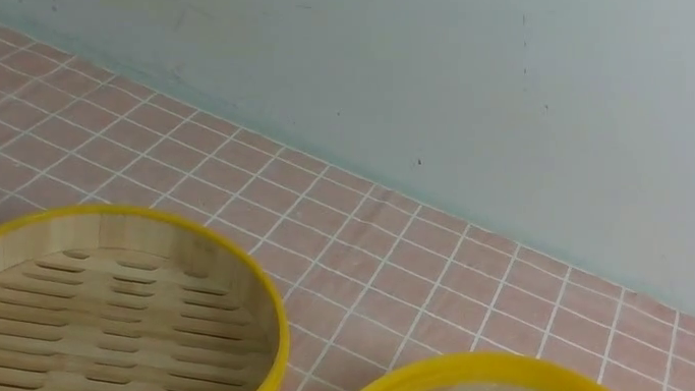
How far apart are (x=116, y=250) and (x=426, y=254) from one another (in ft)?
0.908

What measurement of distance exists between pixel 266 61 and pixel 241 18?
0.046 meters

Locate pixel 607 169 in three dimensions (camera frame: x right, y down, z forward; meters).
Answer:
(0.219, -0.022, 0.795)

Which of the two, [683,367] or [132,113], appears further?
[132,113]

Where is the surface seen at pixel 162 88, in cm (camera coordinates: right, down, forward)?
(-19.0, -11.0, 94.1)

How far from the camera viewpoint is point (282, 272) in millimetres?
747

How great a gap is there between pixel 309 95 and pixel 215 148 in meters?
0.103

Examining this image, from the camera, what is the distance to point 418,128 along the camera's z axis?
2.787 feet

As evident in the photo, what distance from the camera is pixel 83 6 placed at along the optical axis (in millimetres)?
928

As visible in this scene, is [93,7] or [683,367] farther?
[93,7]

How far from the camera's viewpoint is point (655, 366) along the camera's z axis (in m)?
0.751

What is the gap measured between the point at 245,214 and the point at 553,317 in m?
0.274

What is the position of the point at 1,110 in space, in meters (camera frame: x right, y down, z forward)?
(-0.324, -0.080, 0.854)

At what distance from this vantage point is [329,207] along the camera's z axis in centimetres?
83.5

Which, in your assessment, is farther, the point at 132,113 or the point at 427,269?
the point at 132,113

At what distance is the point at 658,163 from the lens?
77.6 cm

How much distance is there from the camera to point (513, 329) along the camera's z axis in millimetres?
750

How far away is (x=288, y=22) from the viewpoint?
0.847m

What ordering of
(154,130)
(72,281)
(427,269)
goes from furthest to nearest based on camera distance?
(154,130) > (427,269) > (72,281)

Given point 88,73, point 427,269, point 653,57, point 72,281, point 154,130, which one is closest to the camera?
point 72,281

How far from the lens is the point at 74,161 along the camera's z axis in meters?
0.810

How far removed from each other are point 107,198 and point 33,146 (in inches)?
3.87

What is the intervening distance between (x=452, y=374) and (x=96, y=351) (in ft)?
0.778
